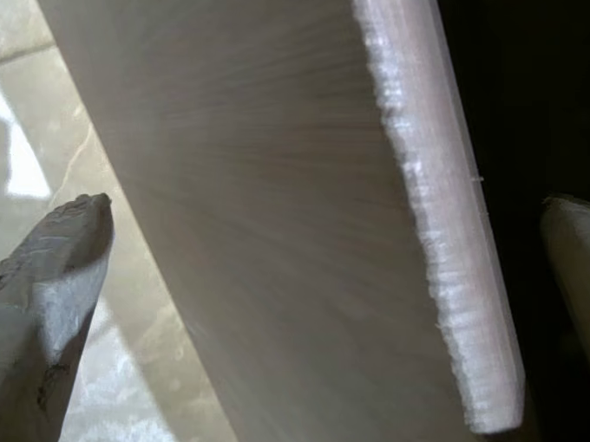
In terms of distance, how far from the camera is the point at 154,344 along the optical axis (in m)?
0.458

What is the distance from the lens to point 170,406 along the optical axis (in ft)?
1.561

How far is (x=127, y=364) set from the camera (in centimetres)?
45.4

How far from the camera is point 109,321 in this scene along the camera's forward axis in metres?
0.444
